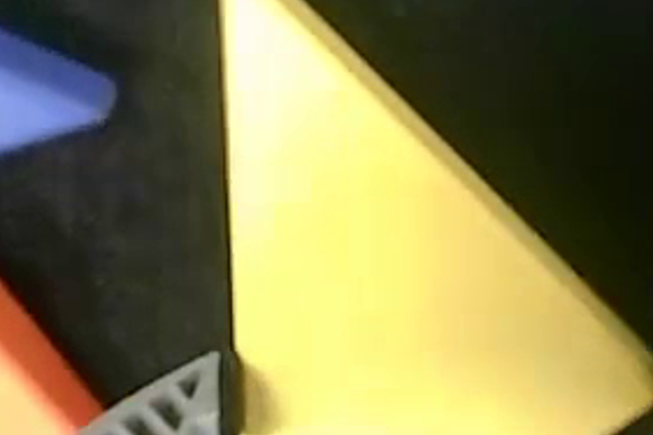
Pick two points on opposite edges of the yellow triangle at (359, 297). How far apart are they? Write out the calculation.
True size: about 3.9 cm
Edges: (232, 301), (587, 290)
Size in the image = sqrt((587 - 232)^2 + (301 - 290)^2) = 355 px
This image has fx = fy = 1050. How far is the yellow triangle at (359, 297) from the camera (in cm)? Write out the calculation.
Distance = focal length * true size / size in the image = 1050 * 3.9 / 355 = 11.5 cm
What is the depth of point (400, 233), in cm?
11.0
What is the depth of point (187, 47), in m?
0.105
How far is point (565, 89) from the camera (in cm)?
10.7
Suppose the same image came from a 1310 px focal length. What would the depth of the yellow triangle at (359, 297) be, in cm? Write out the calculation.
Distance = focal length * true size / size in the image = 1310 * 3.9 / 355 = 14.4 cm
